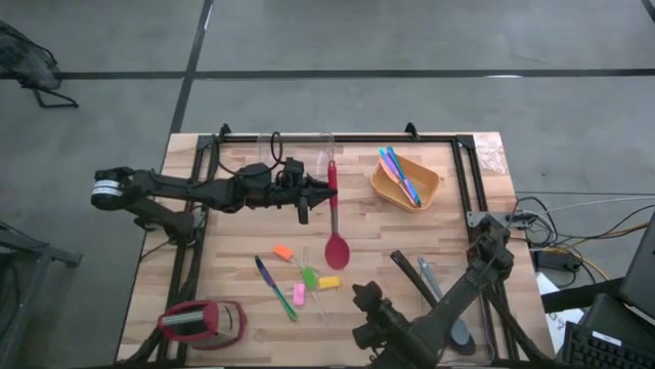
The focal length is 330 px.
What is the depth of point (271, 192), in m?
0.760
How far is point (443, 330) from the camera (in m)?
0.585
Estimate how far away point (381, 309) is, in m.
0.707
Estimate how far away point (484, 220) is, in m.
0.920
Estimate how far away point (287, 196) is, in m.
0.755
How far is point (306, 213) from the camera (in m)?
0.705
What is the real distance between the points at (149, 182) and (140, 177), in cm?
2.0
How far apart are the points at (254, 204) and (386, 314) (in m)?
0.380
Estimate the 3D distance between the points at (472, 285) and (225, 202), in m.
0.534
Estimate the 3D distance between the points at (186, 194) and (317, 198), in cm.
29.1
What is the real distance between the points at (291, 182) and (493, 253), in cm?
45.1
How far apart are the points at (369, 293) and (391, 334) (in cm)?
9.4
